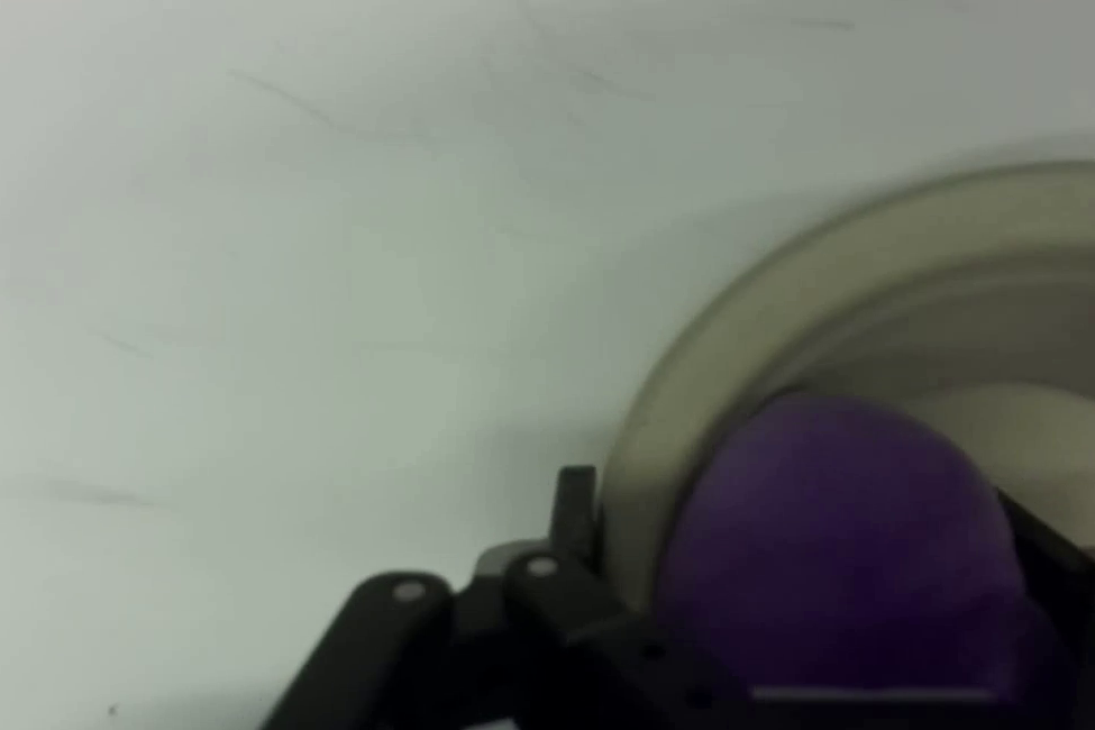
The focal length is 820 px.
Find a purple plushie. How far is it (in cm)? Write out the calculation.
Location: (840, 576)
Endpoints: (674, 534), (1014, 555)
Size in the image = √((1014 - 674)² + (555 - 534)²) = 341 px
True size ≈ 5.6 cm
Distance = focal length × true size / size in the image = 820 × 5.6 / 341 = 13.5 cm
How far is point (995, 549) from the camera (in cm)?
13.0
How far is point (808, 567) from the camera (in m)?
0.131
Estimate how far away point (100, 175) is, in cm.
19.9
